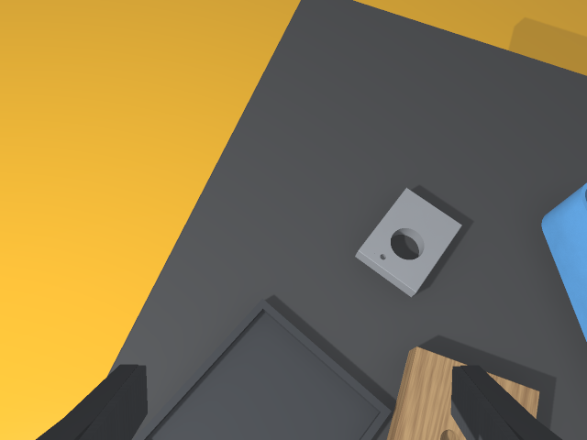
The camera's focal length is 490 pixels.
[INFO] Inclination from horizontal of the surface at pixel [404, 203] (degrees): 0 degrees
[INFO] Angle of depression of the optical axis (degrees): 66 degrees
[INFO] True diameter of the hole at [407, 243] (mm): 34 millimeters
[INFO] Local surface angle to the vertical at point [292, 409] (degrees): 90 degrees
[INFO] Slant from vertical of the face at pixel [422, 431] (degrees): 90 degrees
